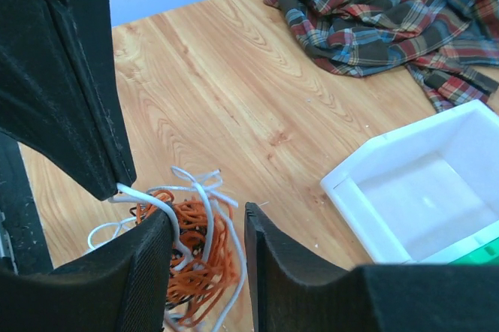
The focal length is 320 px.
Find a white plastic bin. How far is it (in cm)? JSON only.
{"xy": [437, 187], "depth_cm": 36.4}
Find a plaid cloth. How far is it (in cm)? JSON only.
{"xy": [366, 31], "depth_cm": 47.9}
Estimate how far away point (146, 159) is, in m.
0.381
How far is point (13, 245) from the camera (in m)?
0.341
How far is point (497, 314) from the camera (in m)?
0.031
